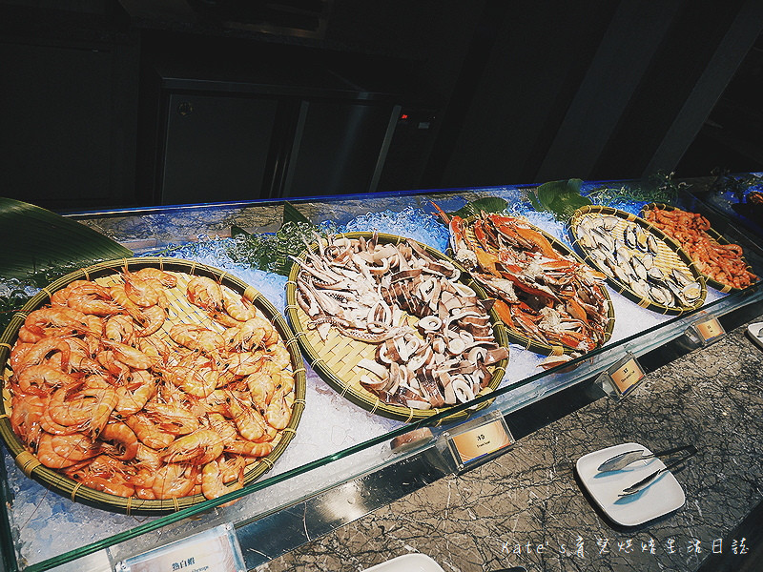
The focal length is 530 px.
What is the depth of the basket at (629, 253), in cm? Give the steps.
Endpoints: (572, 214), (702, 305)
Physical span ≈ 40.3 cm
Span in the image = √((702 - 572)² + (305 - 214)²) = 159 px
Distance from the camera = focal length · physical span / span in the image = 530 · 40.3 / 159 = 134.3 cm
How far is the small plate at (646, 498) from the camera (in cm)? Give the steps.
Endpoints: (607, 447), (655, 519)
Physical span ≈ 14.8 cm
Span in the image = √((655 - 607)² + (519 - 447)²) = 87 px
Distance from the camera = focal length · physical span / span in the image = 530 · 14.8 / 87 = 90.2 cm
